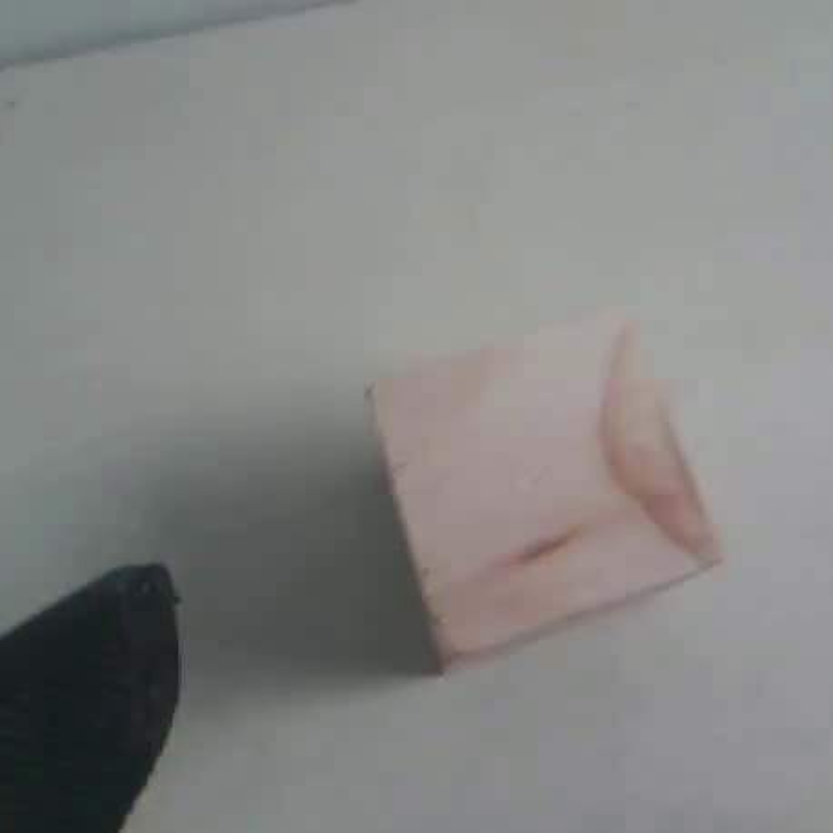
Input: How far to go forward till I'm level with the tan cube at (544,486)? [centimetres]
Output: approximately 6.7 cm
